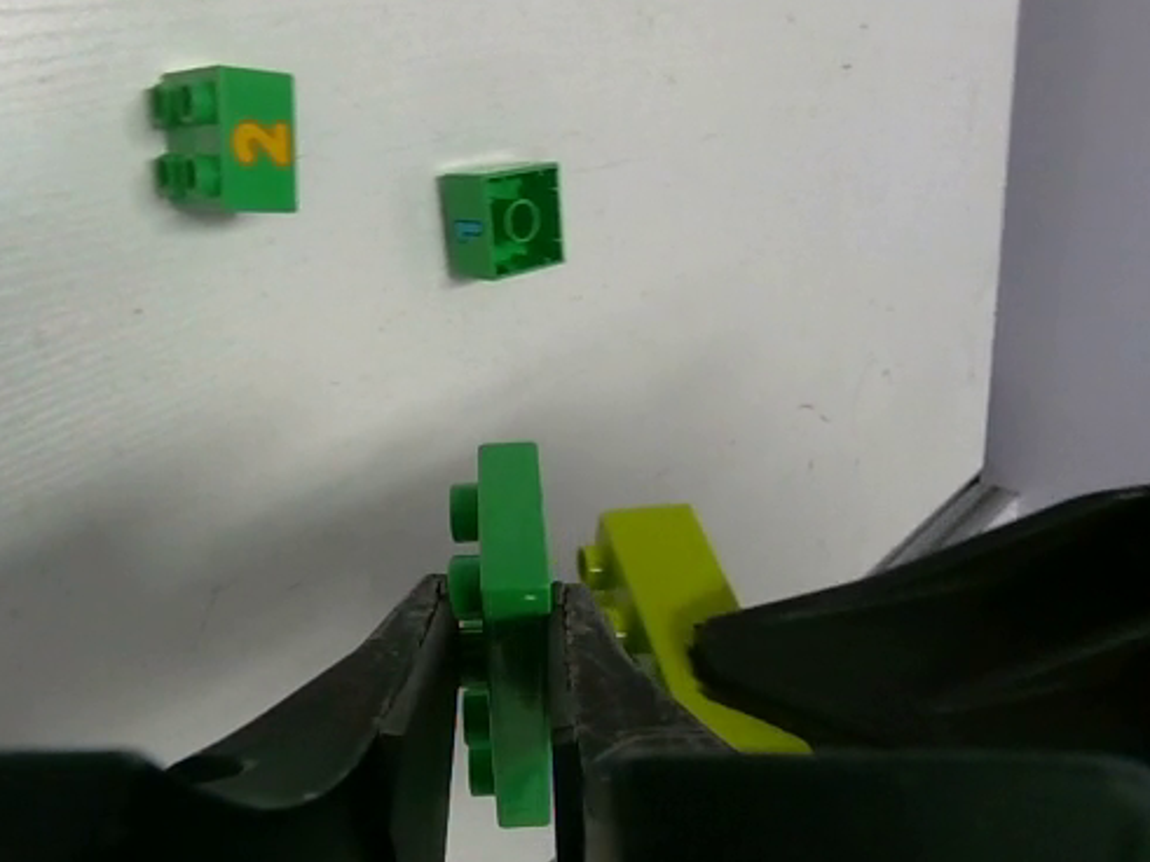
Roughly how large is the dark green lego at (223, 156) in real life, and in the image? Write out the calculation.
True size ≈ 3.1 cm
Opposite edges: (223, 66), (223, 211)
Apparent size = 211 - 66 = 145 px
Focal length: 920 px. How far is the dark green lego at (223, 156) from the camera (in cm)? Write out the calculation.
Distance = focal length × true size / apparent size = 920 × 3.1 / 145 = 19.7 cm
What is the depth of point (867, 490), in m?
0.551
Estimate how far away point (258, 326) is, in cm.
25.8
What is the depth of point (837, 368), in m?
0.489
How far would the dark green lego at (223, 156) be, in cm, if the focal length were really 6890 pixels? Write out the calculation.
Distance = focal length × true size / apparent size = 6890 × 3.1 / 145 = 147.3 cm
